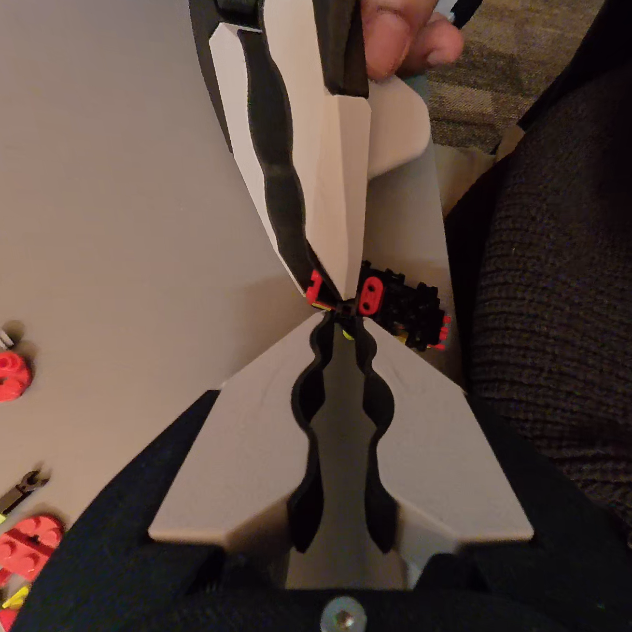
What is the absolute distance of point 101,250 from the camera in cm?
16.4

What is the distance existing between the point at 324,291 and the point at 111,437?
0.10 m

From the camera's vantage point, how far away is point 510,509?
62mm

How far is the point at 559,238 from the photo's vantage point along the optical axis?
0.16 metres

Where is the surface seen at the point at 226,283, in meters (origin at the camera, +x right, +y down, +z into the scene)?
(-0.036, -0.012, 0.168)

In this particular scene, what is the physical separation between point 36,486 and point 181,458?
9.3 centimetres

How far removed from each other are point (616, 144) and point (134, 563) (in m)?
0.23

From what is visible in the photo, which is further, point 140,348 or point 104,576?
point 140,348

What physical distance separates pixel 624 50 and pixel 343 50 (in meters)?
0.29

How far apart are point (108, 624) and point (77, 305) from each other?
0.13 m

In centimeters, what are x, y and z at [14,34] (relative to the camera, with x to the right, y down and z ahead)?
(-11.9, -11.0, 18.1)

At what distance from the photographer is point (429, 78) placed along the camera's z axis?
1145 millimetres

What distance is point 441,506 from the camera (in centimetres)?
6.4

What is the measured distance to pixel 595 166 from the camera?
170 mm

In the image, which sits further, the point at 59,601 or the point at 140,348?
the point at 140,348

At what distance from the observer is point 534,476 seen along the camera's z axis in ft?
0.22

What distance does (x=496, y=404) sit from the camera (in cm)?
14.1

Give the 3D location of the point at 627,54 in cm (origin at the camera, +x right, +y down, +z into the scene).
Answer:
(21.9, -18.1, 27.5)

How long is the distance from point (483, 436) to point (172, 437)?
6.6cm

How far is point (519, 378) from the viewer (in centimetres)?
14.0
